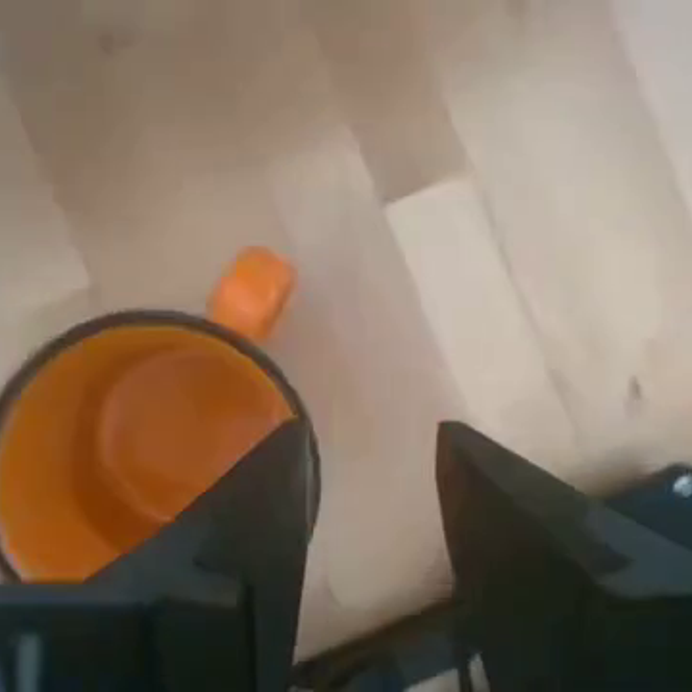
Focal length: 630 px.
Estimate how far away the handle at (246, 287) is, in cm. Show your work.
Physical size ~ 2.5 cm
Opposite edges: (222, 275), (284, 306)
Size in pixels = sqrt((284 - 222)**2 + (306 - 275)**2) = 69 px
Depth = focal length * physical size / size in pixels = 630 * 2.5 / 69 = 22.8 cm
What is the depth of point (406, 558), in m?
0.31
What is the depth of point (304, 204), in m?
0.30
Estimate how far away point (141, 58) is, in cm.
29.3
